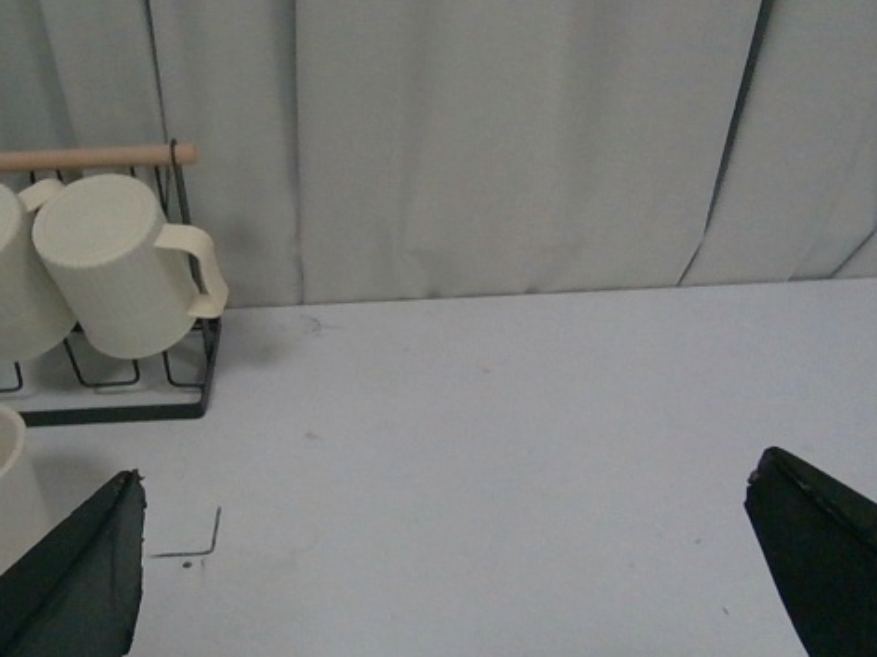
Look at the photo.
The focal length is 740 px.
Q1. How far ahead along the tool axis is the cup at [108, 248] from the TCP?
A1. about 30.6 cm

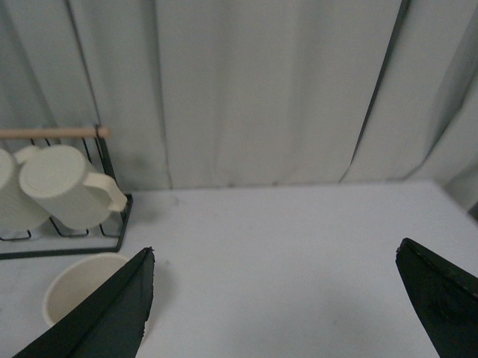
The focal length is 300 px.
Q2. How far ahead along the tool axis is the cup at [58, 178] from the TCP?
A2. about 22.2 cm

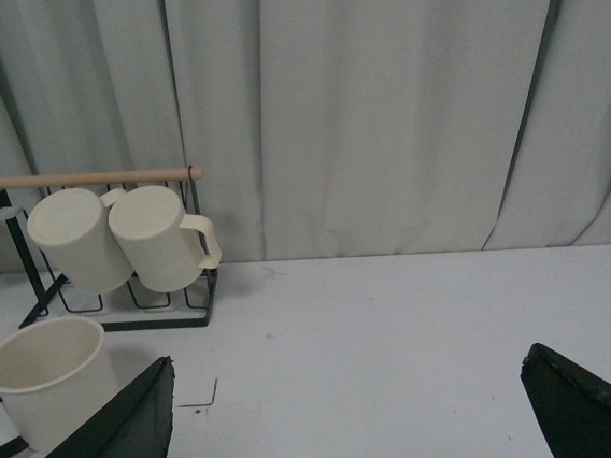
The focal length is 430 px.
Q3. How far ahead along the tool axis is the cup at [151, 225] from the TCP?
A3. about 30.8 cm

